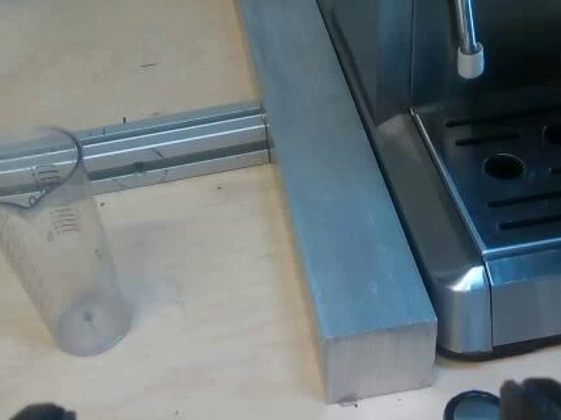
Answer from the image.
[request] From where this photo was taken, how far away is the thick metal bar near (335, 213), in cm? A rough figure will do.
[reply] Somewhere near 39cm.
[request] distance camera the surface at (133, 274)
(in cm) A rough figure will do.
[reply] Maybe 44cm.
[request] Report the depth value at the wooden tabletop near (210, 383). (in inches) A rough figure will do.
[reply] Roughly 15in from the viewpoint.
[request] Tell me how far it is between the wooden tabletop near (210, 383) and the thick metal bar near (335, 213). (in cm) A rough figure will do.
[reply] It comes to 10cm.
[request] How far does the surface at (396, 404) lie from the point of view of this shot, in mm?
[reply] The camera is 368mm from the surface at (396, 404).
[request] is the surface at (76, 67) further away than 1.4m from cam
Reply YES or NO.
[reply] NO
